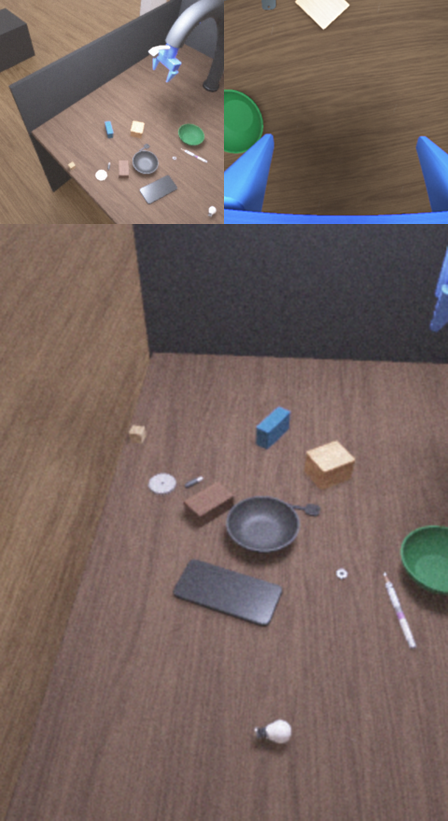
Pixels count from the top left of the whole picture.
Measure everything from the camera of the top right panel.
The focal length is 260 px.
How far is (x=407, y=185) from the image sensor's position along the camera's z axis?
518 millimetres

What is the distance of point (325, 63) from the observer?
43.4cm

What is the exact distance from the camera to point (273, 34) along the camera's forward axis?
16.31 inches

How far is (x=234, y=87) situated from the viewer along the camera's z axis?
1.446 feet

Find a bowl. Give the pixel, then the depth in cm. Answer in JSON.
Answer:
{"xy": [231, 121], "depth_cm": 45.7}

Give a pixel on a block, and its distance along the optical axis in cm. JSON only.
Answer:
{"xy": [322, 3], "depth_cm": 36.0}
